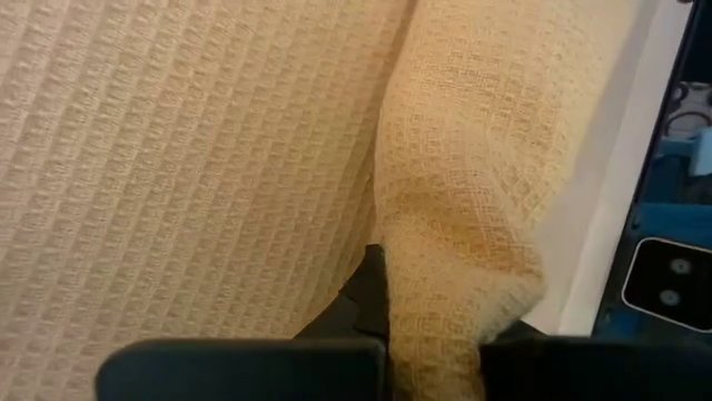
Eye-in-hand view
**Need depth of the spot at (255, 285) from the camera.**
About 9.2 cm

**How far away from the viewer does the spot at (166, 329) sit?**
About 8.2 cm

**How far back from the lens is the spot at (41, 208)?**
About 6.6 cm

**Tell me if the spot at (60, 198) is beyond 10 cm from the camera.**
No

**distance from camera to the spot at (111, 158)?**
About 7.1 cm

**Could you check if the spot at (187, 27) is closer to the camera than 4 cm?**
No

